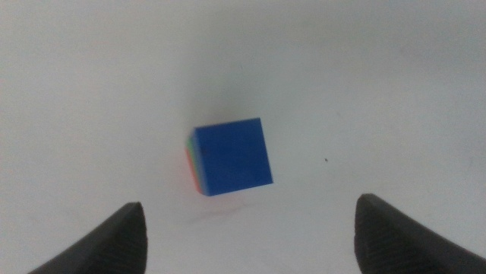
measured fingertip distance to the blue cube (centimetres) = 14.1
